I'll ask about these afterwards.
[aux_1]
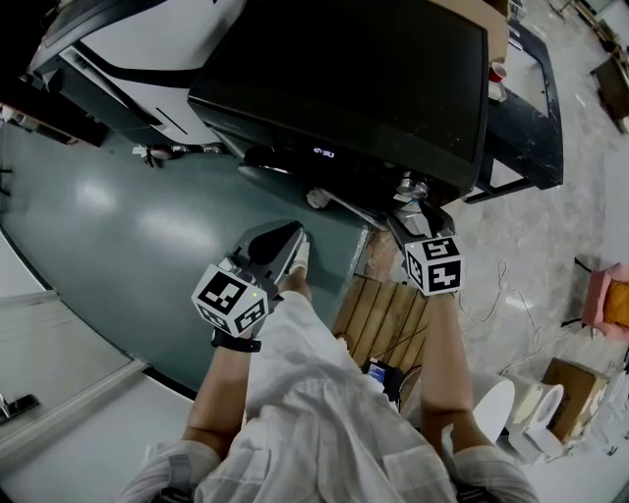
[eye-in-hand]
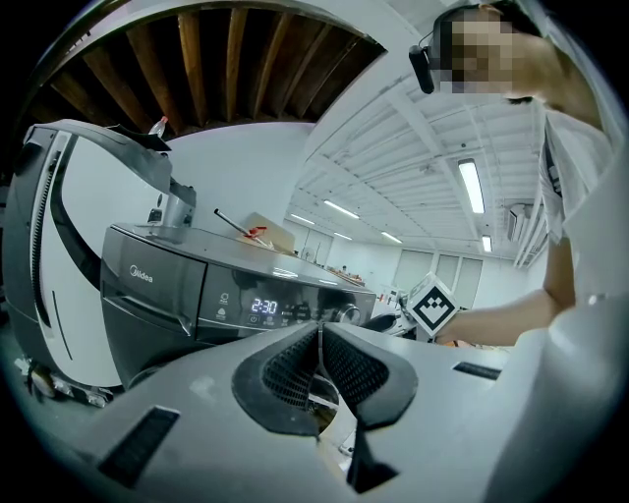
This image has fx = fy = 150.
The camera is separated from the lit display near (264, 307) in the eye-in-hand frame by 225 mm.
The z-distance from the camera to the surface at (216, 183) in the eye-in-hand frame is 1240 mm.
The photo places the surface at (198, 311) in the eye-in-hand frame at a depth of 176 mm.
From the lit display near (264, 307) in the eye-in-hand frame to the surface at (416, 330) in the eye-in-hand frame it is 255 mm.
